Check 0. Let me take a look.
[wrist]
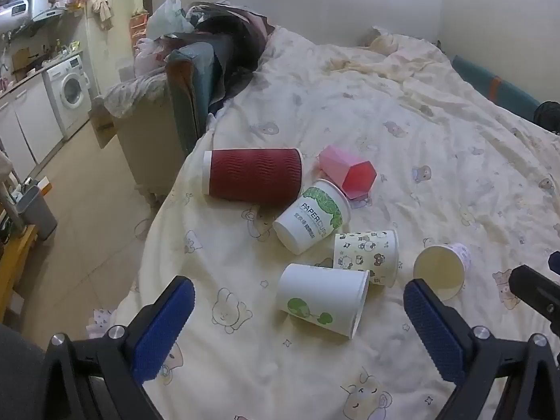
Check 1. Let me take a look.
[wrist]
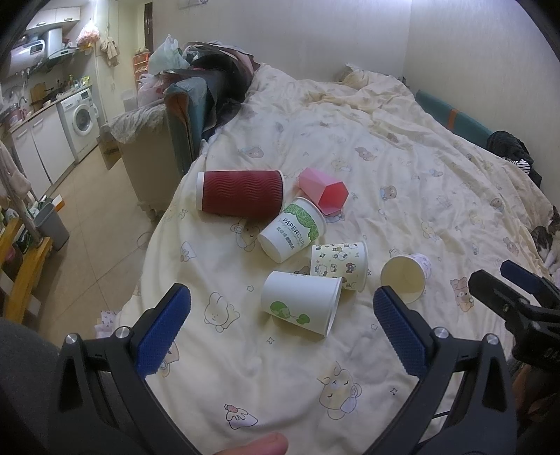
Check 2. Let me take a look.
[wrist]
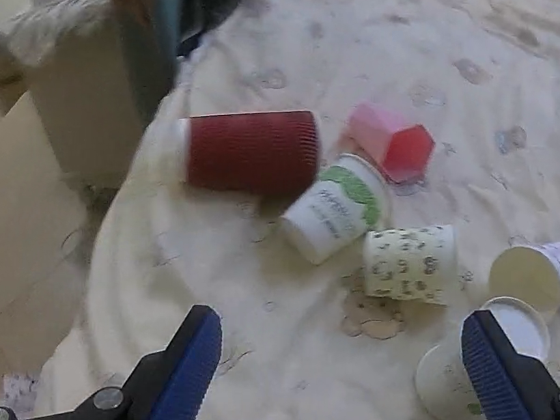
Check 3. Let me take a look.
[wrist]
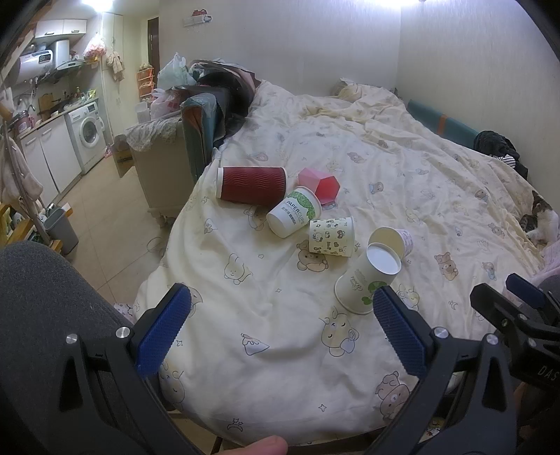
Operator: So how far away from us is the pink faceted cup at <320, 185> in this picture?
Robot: 45 centimetres
